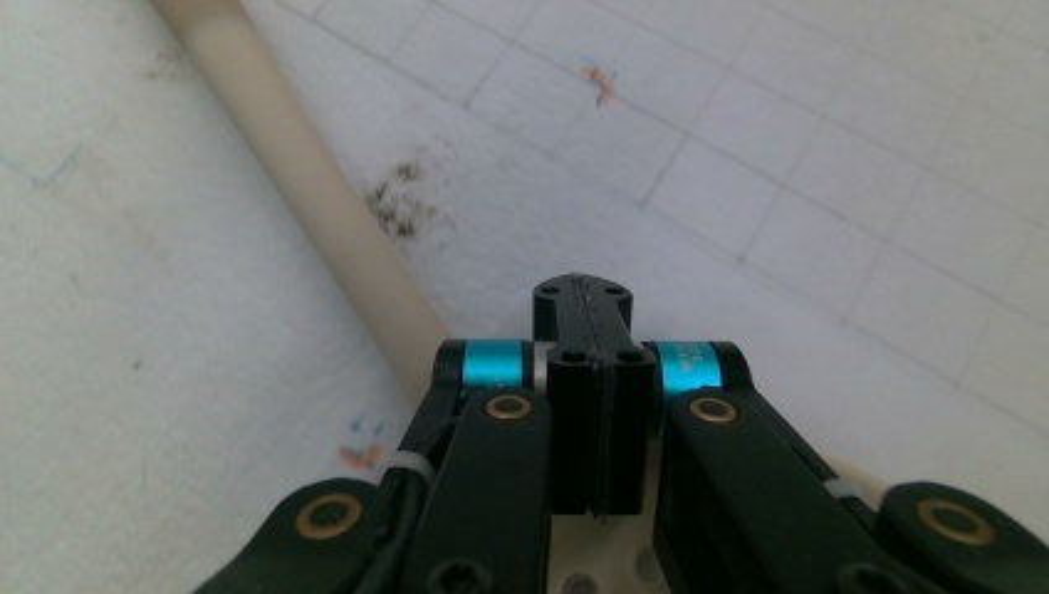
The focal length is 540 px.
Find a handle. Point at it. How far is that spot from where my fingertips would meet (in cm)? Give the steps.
Where the fingertips would meet: at (570, 332), depth ≈ 11.4 cm
Handle: at (298, 159), depth ≈ 12.3 cm
Forward = object depth − fingertip depth = 12.3 − 11.4 = 0.9 cm
Right of the fingertips ≈ -6.2 cm
Down from the fingertips ≈ -3.9 cm
Straight-line distance = √(forward² + right² + down²) = √(0.9² + (-6.2)² + (-3.9)²) = 7.4 cm
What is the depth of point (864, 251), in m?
0.114
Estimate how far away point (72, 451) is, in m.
0.116
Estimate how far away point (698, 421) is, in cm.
6.7
